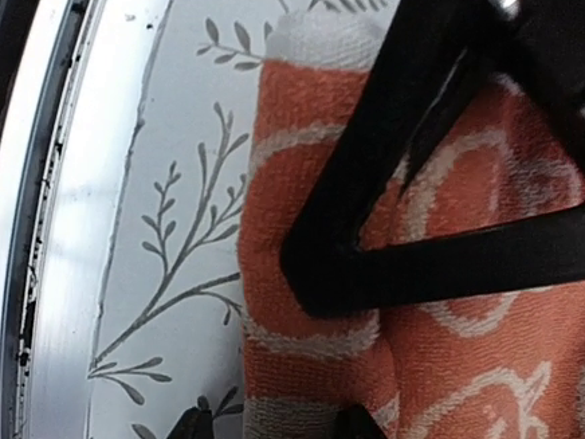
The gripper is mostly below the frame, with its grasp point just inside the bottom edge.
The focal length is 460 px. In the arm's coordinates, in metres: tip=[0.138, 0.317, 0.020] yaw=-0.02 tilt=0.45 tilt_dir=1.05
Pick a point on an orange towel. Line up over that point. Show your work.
Orange towel: at (487, 388)
Going straight down, the gripper lands at: (274, 425)
Gap right in the picture ~ 0.051 m
Gap up in the picture ~ 0.003 m
Picture right, in the arm's axes = (cos(yaw), sin(yaw)) = (cos(-0.02), sin(-0.02)) = (1.000, -0.020)
Picture up, in the arm's axes = (-sin(yaw), cos(yaw)) = (0.020, 1.000)
Move = gap right * picture right + gap up * picture up = 0.051 * (1.000, -0.020) + 0.003 * (0.020, 1.000) = (0.051, 0.002) m
Goal = tip + move = (0.138, 0.317) + (0.051, 0.002) = (0.189, 0.319) m
Distance to move = sqrt(0.051**2 + 0.002**2) = 0.051 m
Lined up before moving (within 0.02 m)? 0.051 >= 0.02, so no
